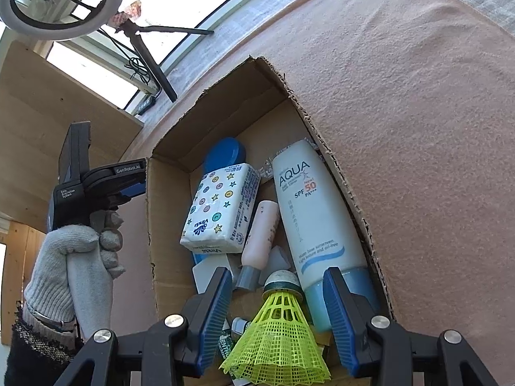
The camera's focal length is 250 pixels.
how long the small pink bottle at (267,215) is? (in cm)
I'd put the small pink bottle at (267,215) at 7.2 cm.
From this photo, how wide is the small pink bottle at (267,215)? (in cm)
Close to 1.9 cm.
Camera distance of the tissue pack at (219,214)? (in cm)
Maybe 18.8 cm.
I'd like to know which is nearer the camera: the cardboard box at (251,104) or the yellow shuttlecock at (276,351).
Going with the yellow shuttlecock.
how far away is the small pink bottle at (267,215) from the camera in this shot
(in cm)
The camera is 19.5 cm from the small pink bottle at (267,215).
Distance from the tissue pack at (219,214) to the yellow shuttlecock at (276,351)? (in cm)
Roughly 11.1 cm.
